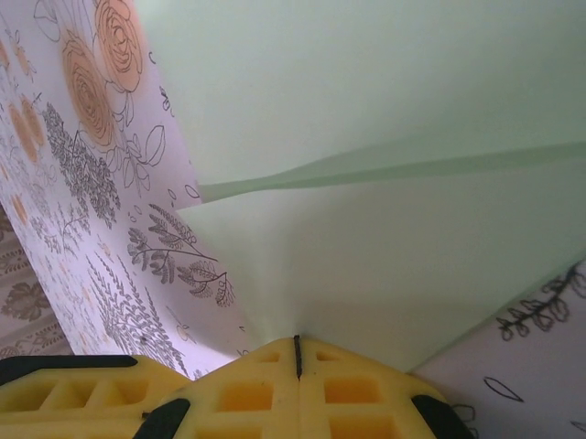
direct distance pixel (331, 280)–pixel (184, 288) (centimetres): 8.0
3D distance between pixel (122, 188) and pixel (170, 67) (centimetres): 7.2
range pixel (195, 305) to pixel (133, 385) (centimetres): 4.0
pixel (122, 188) farther than pixel (170, 67) by (centimetres): 5.5
distance from camera to pixel (439, 127) (centimetres): 4.9
